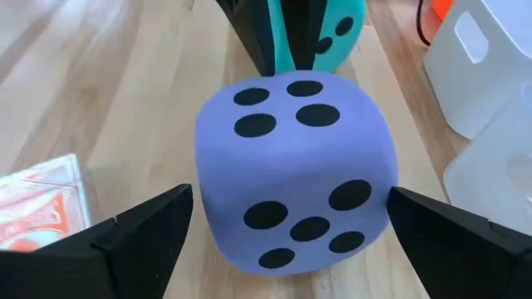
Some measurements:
Straight-line range from the fingertips to the purple die near (296, 161): 0.023 m.
The remaining forward travel before the fingers are even with the orange-backed card pack near (46, 192) is 0.041 m.
The orange-backed card pack near (46, 192) is positioned to the gripper's left.
